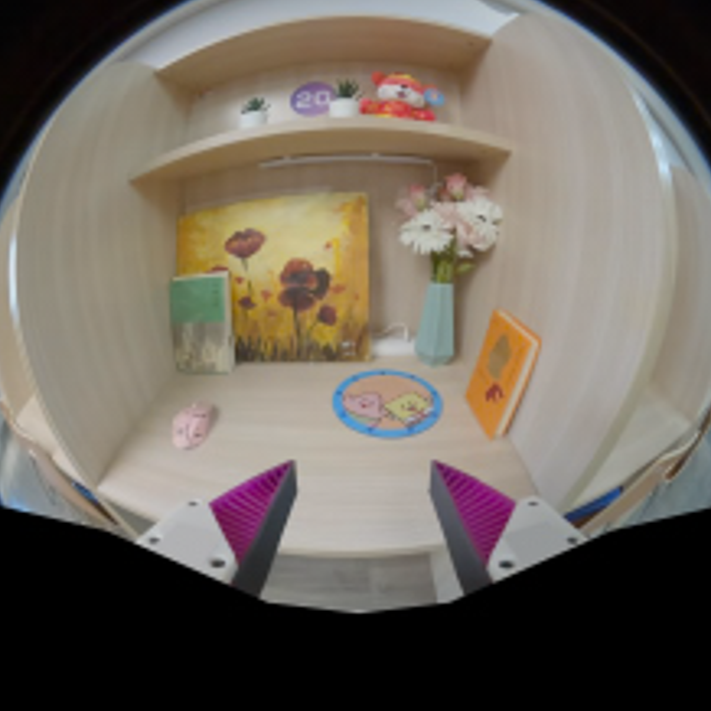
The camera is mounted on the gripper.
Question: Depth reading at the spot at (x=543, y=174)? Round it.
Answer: 11 in

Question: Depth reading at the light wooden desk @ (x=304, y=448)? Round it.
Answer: 18 in

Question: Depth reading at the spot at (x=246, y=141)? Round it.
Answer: 14 in

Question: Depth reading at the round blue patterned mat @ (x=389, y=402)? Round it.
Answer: 22 in

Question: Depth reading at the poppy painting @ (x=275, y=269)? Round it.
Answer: 24 in

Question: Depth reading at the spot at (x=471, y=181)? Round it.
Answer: 21 in

